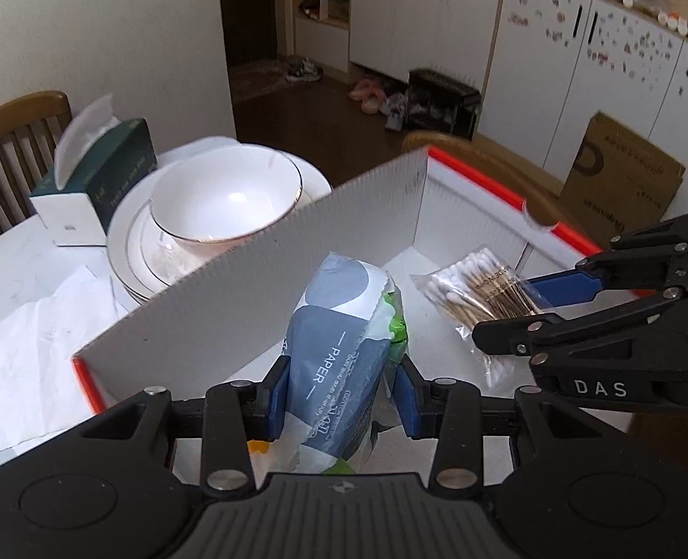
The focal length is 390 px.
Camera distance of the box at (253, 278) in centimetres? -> 23.1
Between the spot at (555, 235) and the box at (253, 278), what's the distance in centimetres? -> 19.9
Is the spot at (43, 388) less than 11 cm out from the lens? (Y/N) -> N
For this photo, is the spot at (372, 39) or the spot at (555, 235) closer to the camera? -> spot at (555, 235)
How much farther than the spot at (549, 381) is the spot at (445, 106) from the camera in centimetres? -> 168.9
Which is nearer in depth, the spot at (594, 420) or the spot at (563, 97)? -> spot at (594, 420)
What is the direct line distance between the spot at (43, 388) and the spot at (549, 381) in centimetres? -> 35.2
